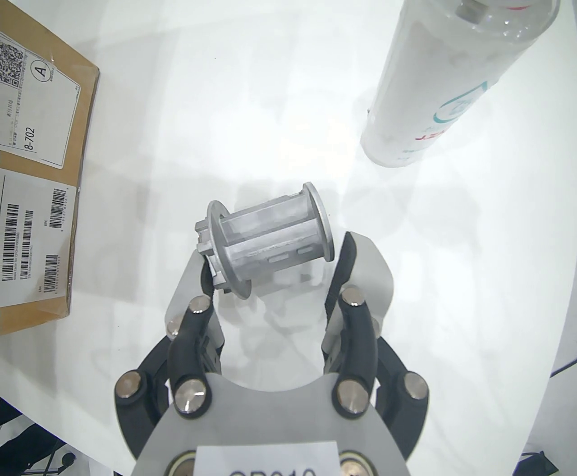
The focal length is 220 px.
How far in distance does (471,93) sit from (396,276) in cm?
10.5

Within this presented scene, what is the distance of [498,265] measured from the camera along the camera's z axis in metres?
0.128

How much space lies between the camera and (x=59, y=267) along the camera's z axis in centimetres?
18.0

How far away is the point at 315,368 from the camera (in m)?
0.150

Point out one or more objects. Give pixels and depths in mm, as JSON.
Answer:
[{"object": "white bottle", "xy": [442, 80], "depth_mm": 63}]

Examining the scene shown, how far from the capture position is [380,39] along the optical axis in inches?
5.53

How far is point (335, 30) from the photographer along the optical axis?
146 mm

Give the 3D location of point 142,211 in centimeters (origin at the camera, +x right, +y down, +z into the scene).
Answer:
(-11.5, -1.9, 17.7)

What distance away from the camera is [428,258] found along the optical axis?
5.36 inches

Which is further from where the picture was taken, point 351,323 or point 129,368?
point 129,368

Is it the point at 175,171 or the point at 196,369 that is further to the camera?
the point at 175,171

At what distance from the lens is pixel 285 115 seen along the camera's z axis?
0.153 metres

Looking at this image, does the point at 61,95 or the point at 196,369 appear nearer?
the point at 196,369

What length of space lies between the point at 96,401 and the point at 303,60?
0.336 metres

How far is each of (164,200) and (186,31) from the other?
0.470 feet

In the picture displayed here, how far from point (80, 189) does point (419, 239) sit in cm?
27.9

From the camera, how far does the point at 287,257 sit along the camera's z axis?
11.4cm

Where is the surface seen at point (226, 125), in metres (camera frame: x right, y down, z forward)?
(-0.043, -0.082, 0.162)
